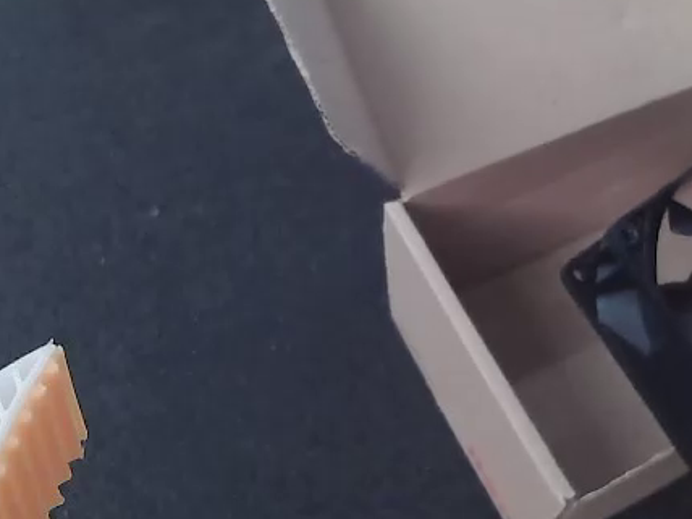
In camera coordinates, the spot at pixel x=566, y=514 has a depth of 27cm.
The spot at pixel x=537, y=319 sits 39cm from the camera.
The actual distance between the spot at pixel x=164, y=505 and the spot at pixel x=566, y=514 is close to 17cm.
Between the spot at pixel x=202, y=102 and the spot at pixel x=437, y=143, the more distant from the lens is the spot at pixel x=202, y=102.
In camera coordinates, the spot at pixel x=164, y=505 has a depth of 35cm.
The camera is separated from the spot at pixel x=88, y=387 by 38cm.
